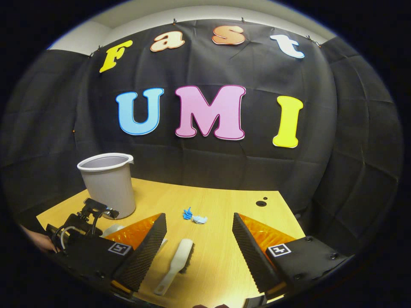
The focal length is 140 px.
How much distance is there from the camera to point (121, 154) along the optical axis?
1.487 feet

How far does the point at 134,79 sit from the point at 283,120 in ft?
2.73

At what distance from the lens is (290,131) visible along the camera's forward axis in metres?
0.58

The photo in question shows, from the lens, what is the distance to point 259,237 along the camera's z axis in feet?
0.28

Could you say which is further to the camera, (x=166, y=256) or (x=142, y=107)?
(x=142, y=107)

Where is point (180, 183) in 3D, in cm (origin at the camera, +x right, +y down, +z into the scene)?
(-14.4, 19.0, 76.6)

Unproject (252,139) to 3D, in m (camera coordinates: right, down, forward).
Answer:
(0.227, -0.078, 0.625)

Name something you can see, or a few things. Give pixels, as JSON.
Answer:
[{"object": "broom", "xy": [177, 265]}]

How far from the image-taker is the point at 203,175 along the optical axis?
72.7 centimetres

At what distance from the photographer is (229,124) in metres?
0.62

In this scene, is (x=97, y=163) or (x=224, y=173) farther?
(x=224, y=173)

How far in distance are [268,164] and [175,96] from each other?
61.1 centimetres

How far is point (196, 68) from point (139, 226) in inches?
27.94

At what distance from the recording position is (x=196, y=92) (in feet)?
1.93

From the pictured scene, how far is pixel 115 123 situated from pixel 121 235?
836mm

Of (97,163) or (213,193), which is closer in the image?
(97,163)

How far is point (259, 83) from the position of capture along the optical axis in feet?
1.73

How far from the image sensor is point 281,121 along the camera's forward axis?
22.43 inches
